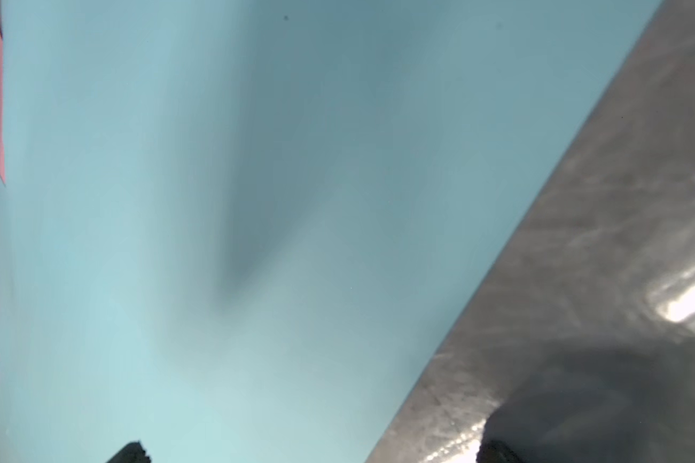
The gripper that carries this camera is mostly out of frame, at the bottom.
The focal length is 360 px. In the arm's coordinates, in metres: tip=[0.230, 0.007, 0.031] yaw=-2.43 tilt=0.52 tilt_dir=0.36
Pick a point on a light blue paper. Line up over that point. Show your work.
Light blue paper: pixel (290, 125)
Going straight down, the gripper lands at: (353, 403)
Gap right in the picture ≈ -0.022 m
Gap up in the picture ≈ 0.081 m
Picture right, in the arm's axes = (cos(yaw), sin(yaw)) = (cos(-2.43), sin(-2.43)) = (-0.757, -0.653)
Picture up, in the arm's axes = (-sin(yaw), cos(yaw)) = (0.653, -0.757)
Move = gap right × picture right + gap up × picture up = -0.022 × (-0.757, -0.653) + 0.081 × (0.653, -0.757) = (0.070, -0.047) m
Target = tip + move = (0.230, 0.007) + (0.070, -0.047) = (0.300, -0.040) m
Length of the move = √(0.070² + (-0.047)²) = 0.084 m
Lined up before moving (within 0.02 m)? 0.084 ≥ 0.02, so no
